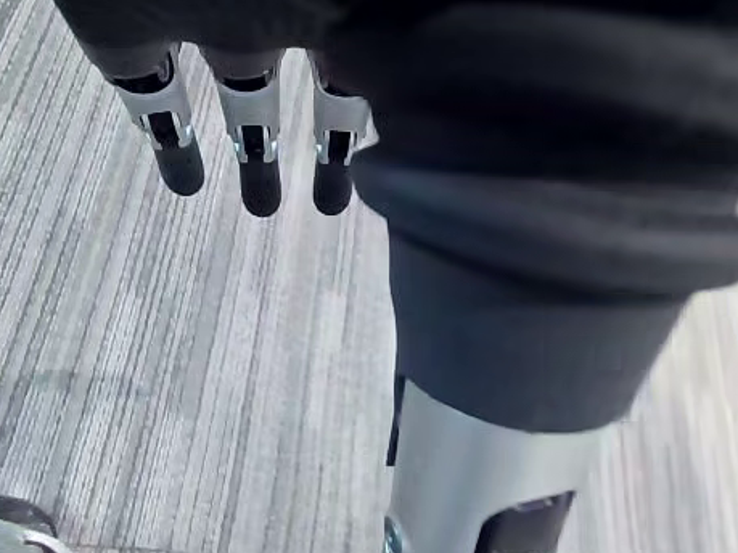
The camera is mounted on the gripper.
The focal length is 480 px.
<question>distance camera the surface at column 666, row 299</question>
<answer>7.2cm</answer>
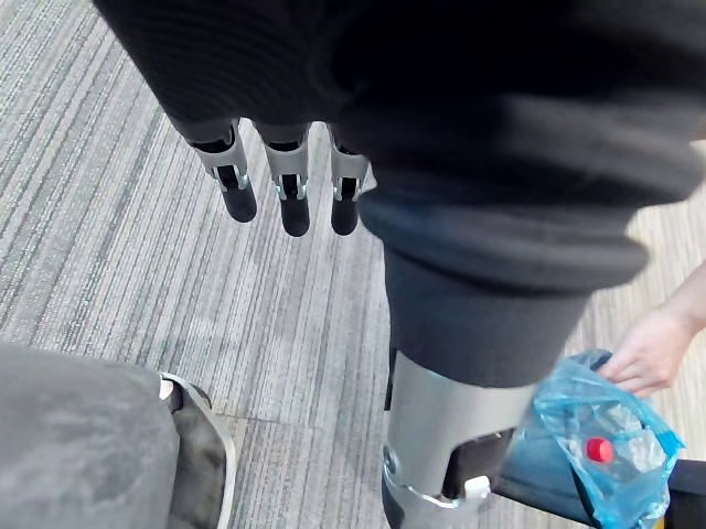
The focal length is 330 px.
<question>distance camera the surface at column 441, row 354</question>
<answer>7.6cm</answer>
